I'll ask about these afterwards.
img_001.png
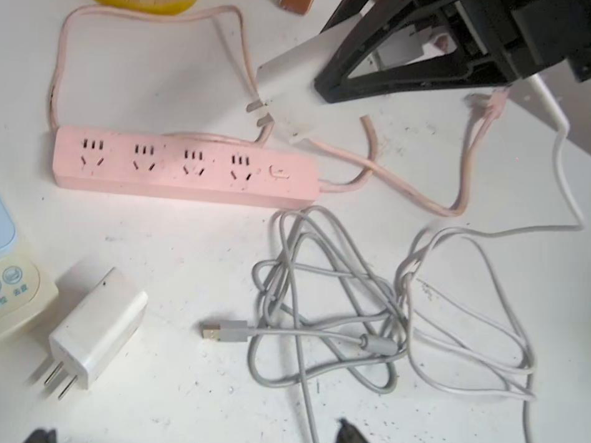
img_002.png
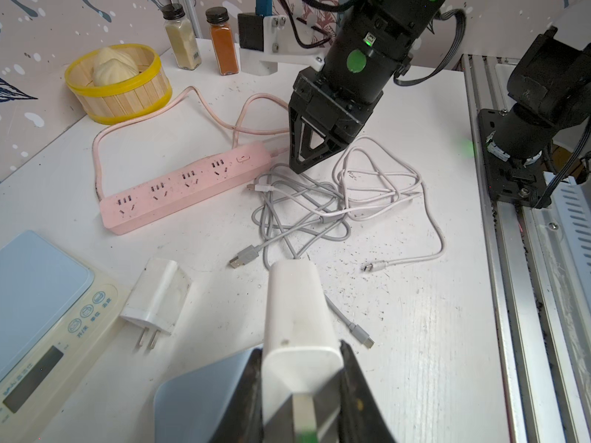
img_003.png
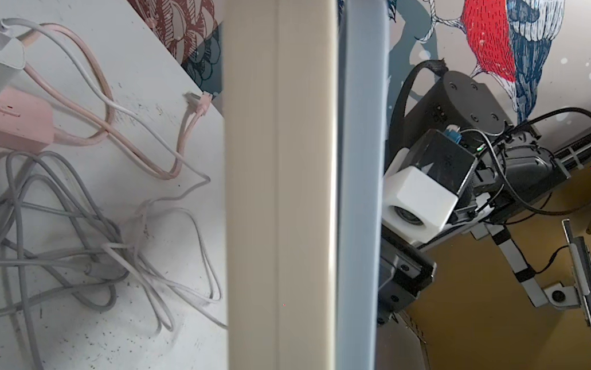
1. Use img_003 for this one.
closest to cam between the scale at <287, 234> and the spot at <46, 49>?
The scale at <287, 234>
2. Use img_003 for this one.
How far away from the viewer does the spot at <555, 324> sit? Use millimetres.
1038 mm
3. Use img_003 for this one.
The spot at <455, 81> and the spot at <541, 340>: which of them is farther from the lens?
The spot at <541, 340>
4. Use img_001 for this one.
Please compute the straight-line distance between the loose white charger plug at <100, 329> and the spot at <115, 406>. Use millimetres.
63 mm
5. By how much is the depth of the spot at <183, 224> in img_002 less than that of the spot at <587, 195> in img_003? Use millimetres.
477 mm
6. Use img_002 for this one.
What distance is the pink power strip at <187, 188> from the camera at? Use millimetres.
335 mm
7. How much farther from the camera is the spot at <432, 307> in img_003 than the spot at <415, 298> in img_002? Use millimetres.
771 mm
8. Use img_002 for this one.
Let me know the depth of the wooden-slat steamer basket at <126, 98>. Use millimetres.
434 mm
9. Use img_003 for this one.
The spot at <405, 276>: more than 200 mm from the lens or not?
Yes
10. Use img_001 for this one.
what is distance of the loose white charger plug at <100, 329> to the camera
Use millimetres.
228 mm
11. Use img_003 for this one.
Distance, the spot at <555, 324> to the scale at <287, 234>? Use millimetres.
1254 mm
